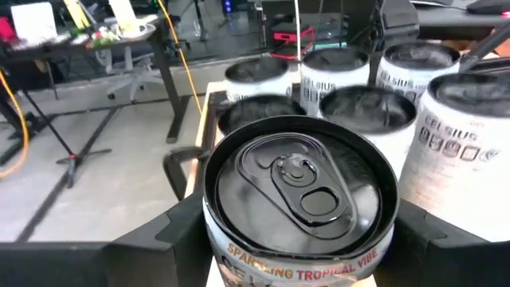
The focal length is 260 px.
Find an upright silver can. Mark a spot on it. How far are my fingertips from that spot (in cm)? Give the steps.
Where the fingertips would meet: pixel (281, 191), depth ≈ 11.0 cm
Upright silver can: pixel (299, 187), depth ≈ 7.7 cm
Ahead = object depth - fingertip depth = 7.7 - 11.0 = -3.3 cm
Right of the fingertips ≈ 0.2 cm
Down from the fingertips ≈ -0.7 cm
Straight-line distance = sqrt(ahead^2 + right^2 + down^2) = sqrt((-3.3)^2 + 0.2^2 + (-0.7)^2) = 3.4 cm
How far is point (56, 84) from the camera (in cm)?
305.5
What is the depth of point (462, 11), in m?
0.733
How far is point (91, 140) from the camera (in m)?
2.097
